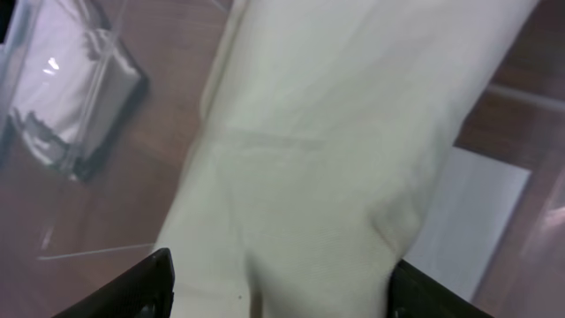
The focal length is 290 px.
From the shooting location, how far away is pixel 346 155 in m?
0.162

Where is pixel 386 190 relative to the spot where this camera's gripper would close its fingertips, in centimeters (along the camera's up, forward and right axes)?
(1.8, 5.2, 5.5)

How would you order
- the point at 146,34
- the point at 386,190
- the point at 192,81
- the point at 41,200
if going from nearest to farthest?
1. the point at 386,190
2. the point at 192,81
3. the point at 146,34
4. the point at 41,200

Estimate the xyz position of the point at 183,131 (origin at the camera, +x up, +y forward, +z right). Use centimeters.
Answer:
(2.4, 25.6, -8.7)

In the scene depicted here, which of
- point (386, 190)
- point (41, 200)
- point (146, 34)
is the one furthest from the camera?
point (41, 200)

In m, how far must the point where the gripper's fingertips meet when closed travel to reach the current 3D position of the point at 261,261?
0.078

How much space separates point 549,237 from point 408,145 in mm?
103

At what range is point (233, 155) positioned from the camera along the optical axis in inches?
7.57

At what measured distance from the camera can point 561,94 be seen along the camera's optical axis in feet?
0.527

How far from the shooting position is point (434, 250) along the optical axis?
17.7 centimetres

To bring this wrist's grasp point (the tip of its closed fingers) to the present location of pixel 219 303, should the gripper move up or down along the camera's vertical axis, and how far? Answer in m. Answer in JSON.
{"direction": "down", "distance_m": 0.054}

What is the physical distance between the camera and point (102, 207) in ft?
0.939

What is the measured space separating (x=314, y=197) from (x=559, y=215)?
0.139 meters

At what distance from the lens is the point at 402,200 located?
0.147 meters

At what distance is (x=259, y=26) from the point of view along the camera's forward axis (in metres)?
0.197

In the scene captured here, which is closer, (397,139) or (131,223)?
(397,139)

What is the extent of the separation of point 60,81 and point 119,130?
64 mm

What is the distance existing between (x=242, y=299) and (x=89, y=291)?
21.0 cm

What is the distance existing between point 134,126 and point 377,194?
0.237 m

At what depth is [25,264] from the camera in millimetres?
323

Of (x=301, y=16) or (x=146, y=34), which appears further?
(x=146, y=34)

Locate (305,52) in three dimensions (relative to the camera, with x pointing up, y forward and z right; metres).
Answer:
(0.068, 0.184, 0.016)

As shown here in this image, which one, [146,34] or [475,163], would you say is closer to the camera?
[475,163]

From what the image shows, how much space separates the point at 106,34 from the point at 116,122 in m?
0.089

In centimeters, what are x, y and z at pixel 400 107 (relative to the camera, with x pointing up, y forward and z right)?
(2.7, 15.4, 6.5)

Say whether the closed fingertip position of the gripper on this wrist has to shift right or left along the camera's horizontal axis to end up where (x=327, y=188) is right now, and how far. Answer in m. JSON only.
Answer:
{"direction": "right", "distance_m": 0.027}

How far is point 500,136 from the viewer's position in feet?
0.556
